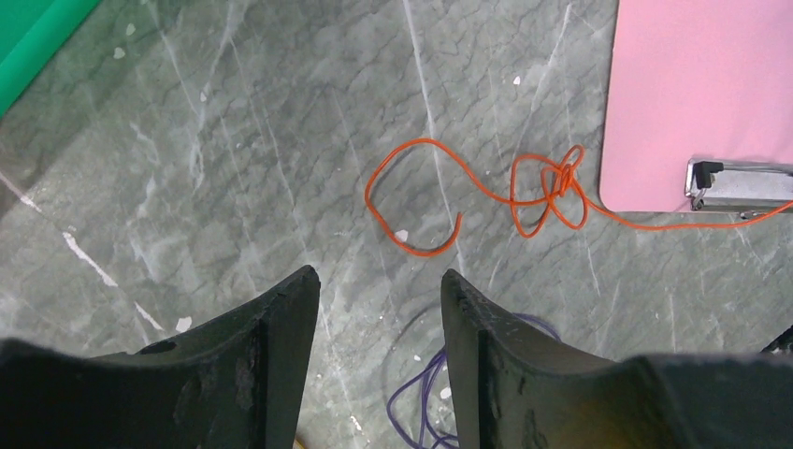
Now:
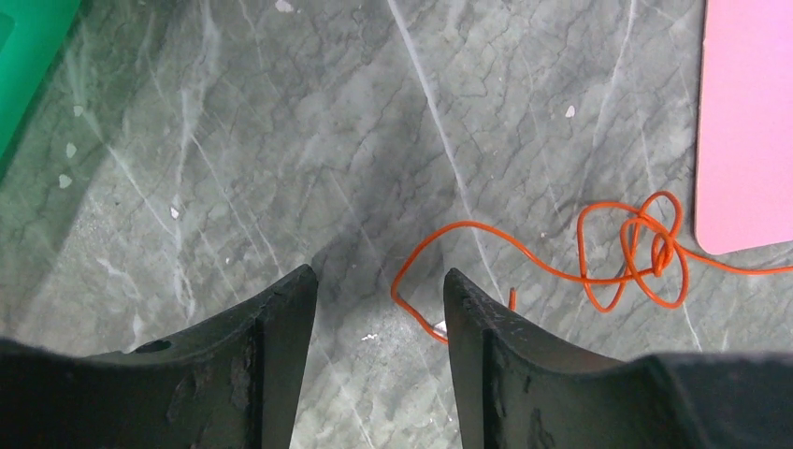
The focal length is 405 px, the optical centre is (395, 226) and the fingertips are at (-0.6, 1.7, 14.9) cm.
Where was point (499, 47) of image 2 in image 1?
[471, 22]
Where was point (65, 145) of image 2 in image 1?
[127, 24]
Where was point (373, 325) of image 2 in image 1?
[346, 224]
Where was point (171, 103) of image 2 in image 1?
[219, 10]
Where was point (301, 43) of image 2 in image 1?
out of view
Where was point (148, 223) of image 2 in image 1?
[179, 101]
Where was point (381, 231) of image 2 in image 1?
[364, 145]
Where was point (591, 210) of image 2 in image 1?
[525, 159]
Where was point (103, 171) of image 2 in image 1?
[152, 52]
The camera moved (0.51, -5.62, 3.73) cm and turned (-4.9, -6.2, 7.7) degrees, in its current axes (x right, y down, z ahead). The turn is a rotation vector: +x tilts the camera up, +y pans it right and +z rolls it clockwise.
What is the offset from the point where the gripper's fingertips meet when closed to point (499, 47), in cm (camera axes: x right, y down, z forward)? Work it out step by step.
In image 1: (471, 22)
Lens distortion: small
Without the rotation = (471, 22) rotated by (4.9, 6.2, -7.7) degrees = (490, -41)
Shift in y = -41 - 47 = -88 px
Pixels from centre = -41 - 226 = -267 px
Depth = (focal length * move down - pixels from centre * move ahead) / shift = (405 * (-5.62) - (-267) * 3.73) / (-88) = (-2276.1 - (-995.91)) / (-88) = -1280.19 / (-88) = 14.5 cm
Right of the camera = (x - centre x) * depth / focal length = (499 - 395) * 14.5 / 405 = 3.7 cm
Down from the camera = (y - centre y) * depth / focal length = (47 - 226) * 14.5 / 405 = -6.4 cm
Offset = (right, down, depth) - fingertips = (3.7, -6.4, 14.5) - (-0.6, 1.7, 14.9) = (4.3, -8.1, -0.4) cm
Between the fingers? no
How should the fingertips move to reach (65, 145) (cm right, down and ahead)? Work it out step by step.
In image 1: (127, 24)
Lens distortion: small
Without the rotation = (127, 24) rotated by (4.9, 6.2, -7.7) degrees = (151, 29)
Shift in y = 29 - 145 = -116 px
Pixels from centre = 29 - 226 = -197 px
Depth = (focal length * move down - pixels from centre * move ahead) / shift = (405 * (-5.62) - (-197) * 3.73) / (-116) = (-2276.1 - (-734.81)) / (-116) = -1541.29 / (-116) = 13.3 cm
Right of the camera: about -11.0 cm
Down from the camera: about -2.7 cm
Offset = (right, down, depth) - fingertips = (-11.0, -2.7, 13.3) - (-0.6, 1.7, 14.9) = (-10.4, -4.4, -1.6) cm
Between the fingers? no
